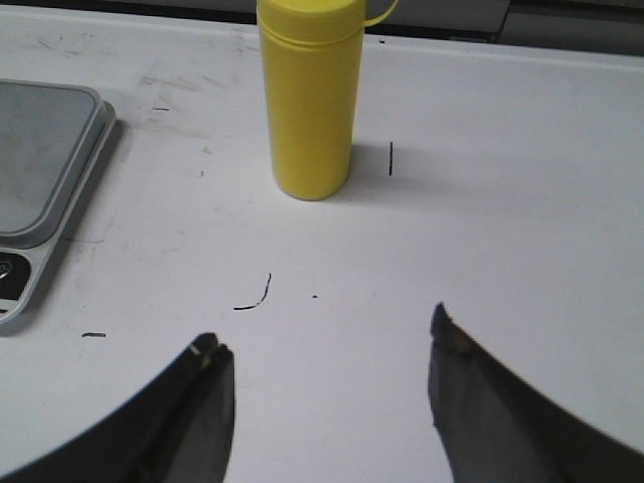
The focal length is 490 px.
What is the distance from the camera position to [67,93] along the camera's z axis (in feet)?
1.311

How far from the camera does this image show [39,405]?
0.995ft

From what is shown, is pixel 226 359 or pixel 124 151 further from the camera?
pixel 124 151

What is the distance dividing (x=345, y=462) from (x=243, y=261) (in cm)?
15.1

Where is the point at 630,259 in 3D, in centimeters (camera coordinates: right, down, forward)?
(23.1, 2.2, 37.0)

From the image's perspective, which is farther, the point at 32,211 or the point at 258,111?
the point at 258,111

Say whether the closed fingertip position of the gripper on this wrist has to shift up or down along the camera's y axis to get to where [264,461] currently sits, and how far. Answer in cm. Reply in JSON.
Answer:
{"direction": "down", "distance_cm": 10.2}

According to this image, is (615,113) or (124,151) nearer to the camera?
(124,151)

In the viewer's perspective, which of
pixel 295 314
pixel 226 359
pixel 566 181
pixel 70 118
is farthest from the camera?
pixel 566 181

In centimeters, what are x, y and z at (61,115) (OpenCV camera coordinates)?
(-19.8, -8.8, 38.6)

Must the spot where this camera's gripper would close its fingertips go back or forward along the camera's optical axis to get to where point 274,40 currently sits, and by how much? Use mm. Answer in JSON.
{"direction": "forward", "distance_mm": 158}

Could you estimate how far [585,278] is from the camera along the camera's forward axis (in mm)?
361

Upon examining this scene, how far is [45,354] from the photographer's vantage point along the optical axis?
320mm

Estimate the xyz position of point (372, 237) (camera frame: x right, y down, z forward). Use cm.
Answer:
(4.1, 0.6, 37.6)

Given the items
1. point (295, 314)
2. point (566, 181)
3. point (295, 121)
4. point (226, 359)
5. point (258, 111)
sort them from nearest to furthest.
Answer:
point (226, 359) → point (295, 121) → point (295, 314) → point (566, 181) → point (258, 111)

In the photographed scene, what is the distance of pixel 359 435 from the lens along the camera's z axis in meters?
0.299

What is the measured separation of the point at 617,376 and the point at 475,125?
231 millimetres

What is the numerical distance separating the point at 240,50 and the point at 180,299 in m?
0.270

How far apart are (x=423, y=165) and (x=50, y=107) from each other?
11.86 inches

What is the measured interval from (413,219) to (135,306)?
0.699 feet

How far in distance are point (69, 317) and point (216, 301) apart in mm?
97

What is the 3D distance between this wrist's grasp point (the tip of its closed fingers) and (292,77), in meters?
0.210

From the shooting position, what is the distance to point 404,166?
416 mm

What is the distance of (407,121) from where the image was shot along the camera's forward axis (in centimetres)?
44.6

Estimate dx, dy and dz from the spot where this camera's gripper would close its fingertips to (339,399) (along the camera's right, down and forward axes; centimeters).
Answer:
(1.0, 7.4, 19.3)

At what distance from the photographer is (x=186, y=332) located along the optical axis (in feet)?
1.087

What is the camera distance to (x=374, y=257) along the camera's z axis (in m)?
0.368
